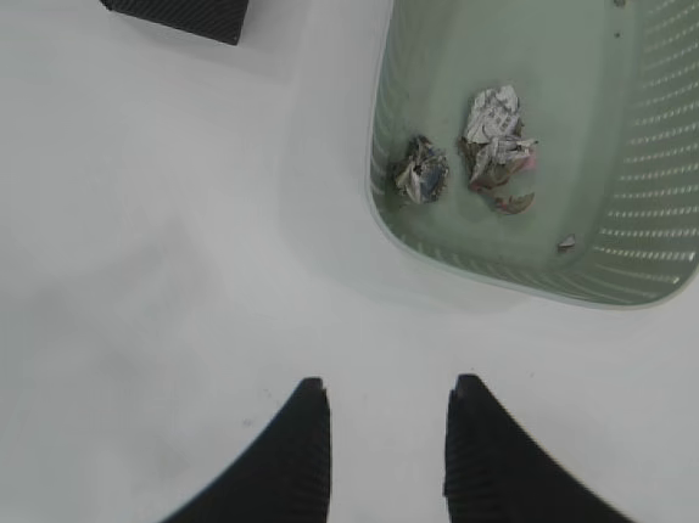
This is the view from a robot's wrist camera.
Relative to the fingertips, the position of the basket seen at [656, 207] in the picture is higher.
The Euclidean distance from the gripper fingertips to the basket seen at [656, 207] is 227 millimetres.
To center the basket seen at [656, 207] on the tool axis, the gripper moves 137 millimetres right and 22 millimetres down.
